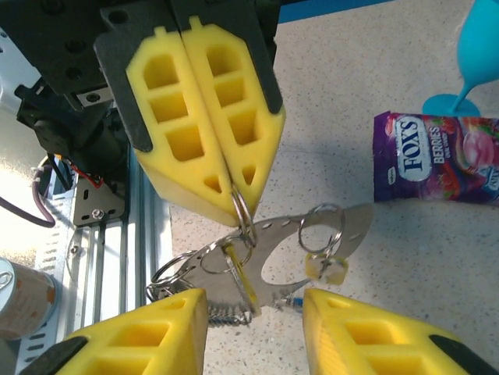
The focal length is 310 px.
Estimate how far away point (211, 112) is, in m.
0.098
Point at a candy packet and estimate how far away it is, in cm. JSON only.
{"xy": [430, 158], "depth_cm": 35.8}
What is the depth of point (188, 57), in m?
0.097
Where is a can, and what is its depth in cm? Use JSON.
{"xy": [28, 293], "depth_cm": 30.6}
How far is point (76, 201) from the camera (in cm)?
40.3
